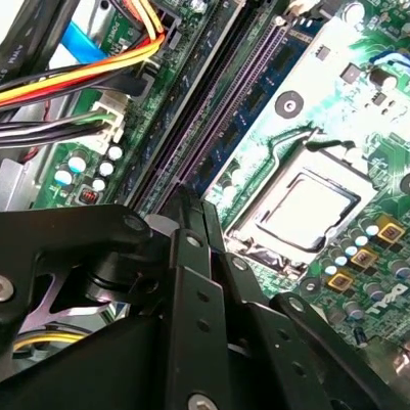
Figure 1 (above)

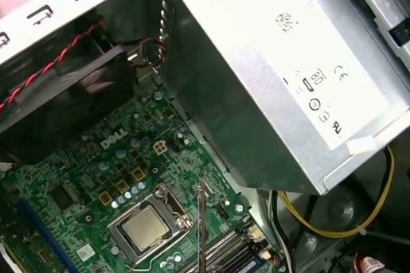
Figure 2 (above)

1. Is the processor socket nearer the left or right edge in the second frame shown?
left
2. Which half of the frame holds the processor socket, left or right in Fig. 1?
right
